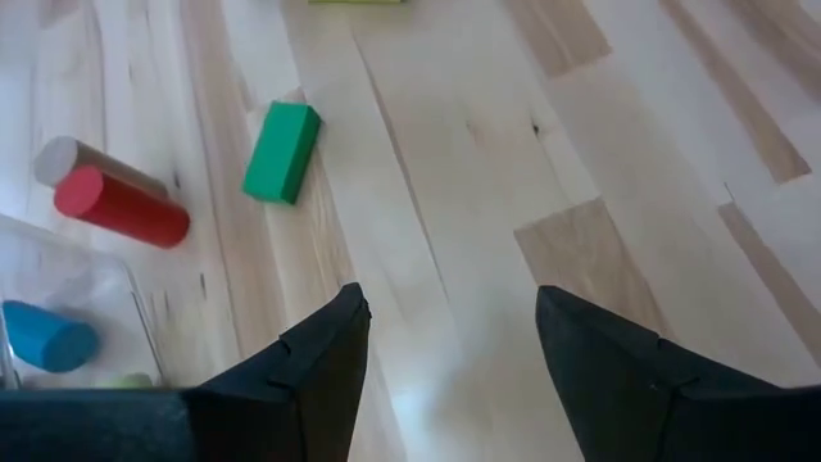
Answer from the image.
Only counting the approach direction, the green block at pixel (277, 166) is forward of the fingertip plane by 6 in.
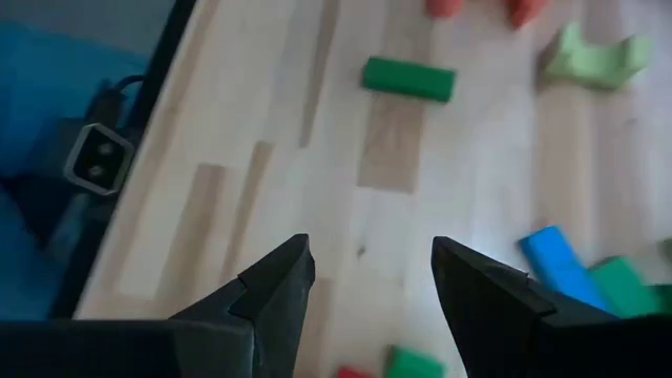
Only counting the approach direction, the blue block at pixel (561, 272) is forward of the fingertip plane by 4 in.
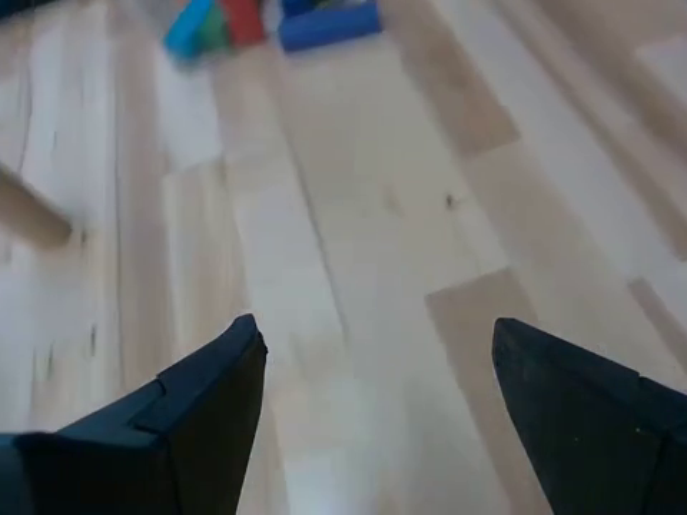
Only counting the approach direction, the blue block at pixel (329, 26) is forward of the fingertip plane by 11 in.
